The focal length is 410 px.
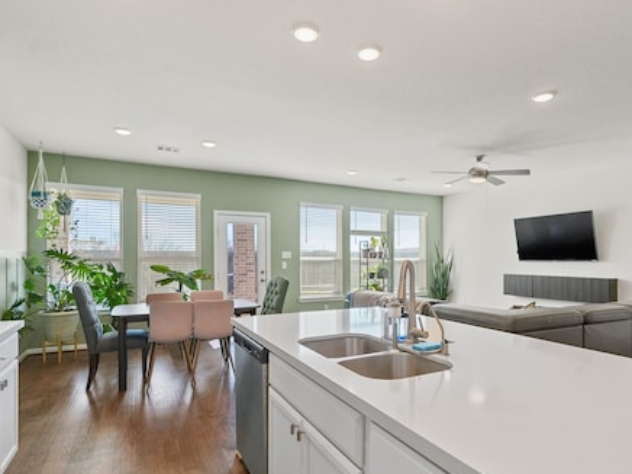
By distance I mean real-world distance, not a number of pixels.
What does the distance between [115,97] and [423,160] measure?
3528mm

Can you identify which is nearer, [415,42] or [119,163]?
[415,42]

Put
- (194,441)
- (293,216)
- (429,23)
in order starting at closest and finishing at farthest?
1. (429,23)
2. (194,441)
3. (293,216)

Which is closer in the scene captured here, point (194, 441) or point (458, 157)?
point (194, 441)

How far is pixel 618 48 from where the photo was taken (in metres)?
2.40

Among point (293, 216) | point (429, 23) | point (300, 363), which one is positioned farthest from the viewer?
point (293, 216)

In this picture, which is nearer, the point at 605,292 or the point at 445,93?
the point at 445,93

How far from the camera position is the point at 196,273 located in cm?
525

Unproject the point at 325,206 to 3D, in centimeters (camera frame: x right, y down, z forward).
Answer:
(19, -52, 711)

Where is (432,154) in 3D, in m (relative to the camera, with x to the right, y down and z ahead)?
(1.47, -1.02, 5.00)

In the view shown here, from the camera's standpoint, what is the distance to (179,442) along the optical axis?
8.97 feet

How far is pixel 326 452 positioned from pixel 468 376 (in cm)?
52

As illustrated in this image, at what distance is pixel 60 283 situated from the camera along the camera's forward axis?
17.5 ft

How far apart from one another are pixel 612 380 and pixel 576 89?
2.65m

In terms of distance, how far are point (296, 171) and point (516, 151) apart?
9.98 feet

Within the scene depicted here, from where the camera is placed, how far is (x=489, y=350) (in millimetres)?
1569

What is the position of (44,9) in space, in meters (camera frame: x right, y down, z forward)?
(-1.40, -1.18, 2.31)

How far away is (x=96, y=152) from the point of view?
5316 mm

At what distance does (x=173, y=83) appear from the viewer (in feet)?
10.4

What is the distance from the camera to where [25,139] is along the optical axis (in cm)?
484

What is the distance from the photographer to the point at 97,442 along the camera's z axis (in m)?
2.77

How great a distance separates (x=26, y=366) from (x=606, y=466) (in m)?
5.59

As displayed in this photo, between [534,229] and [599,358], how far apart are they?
535cm
